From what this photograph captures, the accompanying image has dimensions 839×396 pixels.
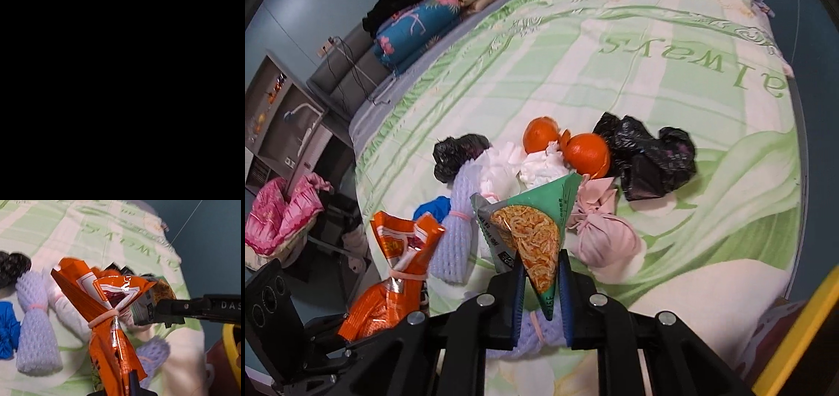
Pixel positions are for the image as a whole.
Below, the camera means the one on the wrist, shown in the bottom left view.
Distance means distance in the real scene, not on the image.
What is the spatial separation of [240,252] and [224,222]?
0.36 m

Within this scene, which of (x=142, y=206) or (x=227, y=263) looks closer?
(x=227, y=263)

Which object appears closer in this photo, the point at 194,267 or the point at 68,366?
the point at 68,366

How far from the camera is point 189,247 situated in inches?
55.30

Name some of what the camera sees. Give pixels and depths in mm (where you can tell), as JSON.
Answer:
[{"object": "orange snack wrapper", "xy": [103, 343], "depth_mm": 124}, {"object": "yellow-rimmed bin", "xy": [236, 371]}]

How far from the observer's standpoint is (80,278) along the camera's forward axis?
0.14 metres

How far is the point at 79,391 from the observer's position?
0.18m

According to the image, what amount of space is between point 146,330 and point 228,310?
183 millimetres

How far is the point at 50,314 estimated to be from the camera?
24.8cm

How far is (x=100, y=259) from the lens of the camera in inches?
16.71

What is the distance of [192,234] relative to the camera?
144.7 centimetres

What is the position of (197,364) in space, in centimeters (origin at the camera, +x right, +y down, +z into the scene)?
(14.7, 12.0, 30.6)

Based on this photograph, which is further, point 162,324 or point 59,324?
point 162,324

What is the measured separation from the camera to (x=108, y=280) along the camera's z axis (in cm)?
15.9

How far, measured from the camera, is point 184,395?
9.44 inches

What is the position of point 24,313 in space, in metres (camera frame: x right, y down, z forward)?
(-0.136, 0.016, 0.231)

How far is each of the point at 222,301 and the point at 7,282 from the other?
0.27 m

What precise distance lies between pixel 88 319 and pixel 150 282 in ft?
0.23
